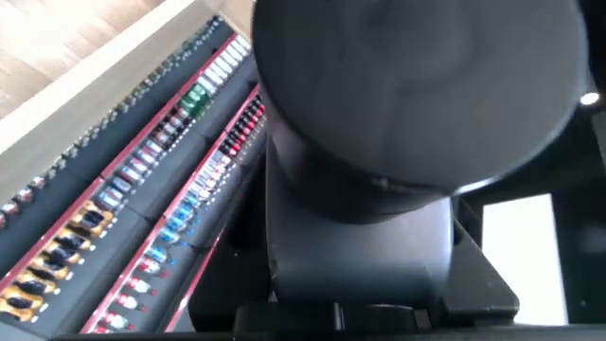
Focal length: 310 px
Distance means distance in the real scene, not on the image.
Tell me the distance between the point at x=84, y=85 and the point at x=75, y=88.

1.1 centimetres

i need the depth for the point at x=75, y=88
(a) 152.2 centimetres
(b) 38.4 centimetres
(c) 76.4 centimetres

(b)

Looking at this photo, what's the depth of the point at x=84, y=85?
(a) 11.6 centimetres
(b) 38.9 centimetres
(c) 71.3 centimetres
(d) 21.2 centimetres

(b)

